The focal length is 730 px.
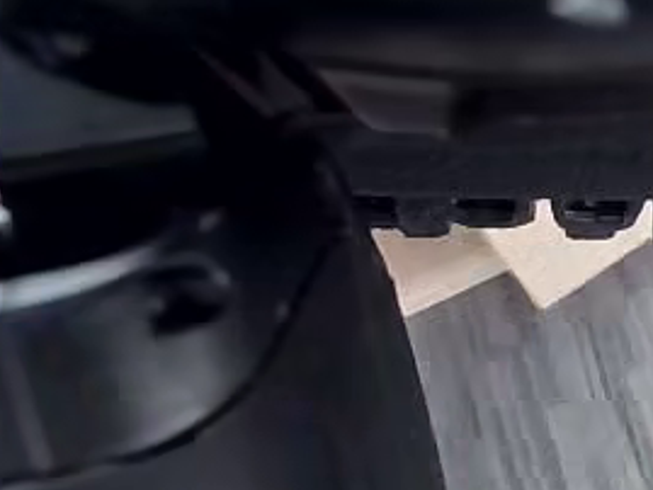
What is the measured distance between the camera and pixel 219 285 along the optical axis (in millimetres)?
57

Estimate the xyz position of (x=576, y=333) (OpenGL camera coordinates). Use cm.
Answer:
(31.2, -10.8, -88.0)

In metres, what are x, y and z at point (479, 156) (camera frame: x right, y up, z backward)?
(0.014, 0.008, -0.067)

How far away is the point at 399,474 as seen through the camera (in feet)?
0.251

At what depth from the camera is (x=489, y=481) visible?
840 mm

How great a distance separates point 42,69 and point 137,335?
0.020 m

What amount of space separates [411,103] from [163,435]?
0.032 meters

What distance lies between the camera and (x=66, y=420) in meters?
0.055

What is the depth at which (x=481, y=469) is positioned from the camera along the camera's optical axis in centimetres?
85.4

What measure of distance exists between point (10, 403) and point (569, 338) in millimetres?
894

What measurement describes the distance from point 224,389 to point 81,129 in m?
0.021

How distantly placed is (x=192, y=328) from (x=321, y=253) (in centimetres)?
1.2

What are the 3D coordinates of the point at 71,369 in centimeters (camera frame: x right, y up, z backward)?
(-1.7, -0.9, -5.4)

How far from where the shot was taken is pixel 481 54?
5.5 centimetres

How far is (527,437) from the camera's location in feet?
2.767

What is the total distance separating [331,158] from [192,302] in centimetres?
1.8

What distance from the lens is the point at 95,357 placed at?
5.4 cm

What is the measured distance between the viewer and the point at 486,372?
920 millimetres
